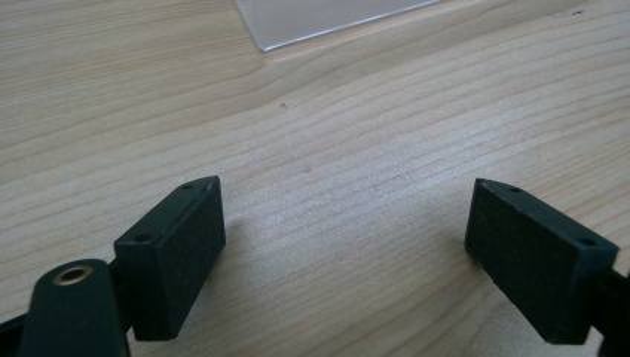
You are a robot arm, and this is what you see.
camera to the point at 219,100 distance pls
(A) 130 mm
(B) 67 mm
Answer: A
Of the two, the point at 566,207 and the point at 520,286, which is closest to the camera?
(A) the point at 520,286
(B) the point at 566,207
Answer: A
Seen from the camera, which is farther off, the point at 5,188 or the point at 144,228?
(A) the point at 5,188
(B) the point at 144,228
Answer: A
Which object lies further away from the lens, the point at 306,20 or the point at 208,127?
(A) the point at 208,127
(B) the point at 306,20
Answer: B
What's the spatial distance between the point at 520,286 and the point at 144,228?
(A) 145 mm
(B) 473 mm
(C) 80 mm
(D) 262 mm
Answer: C
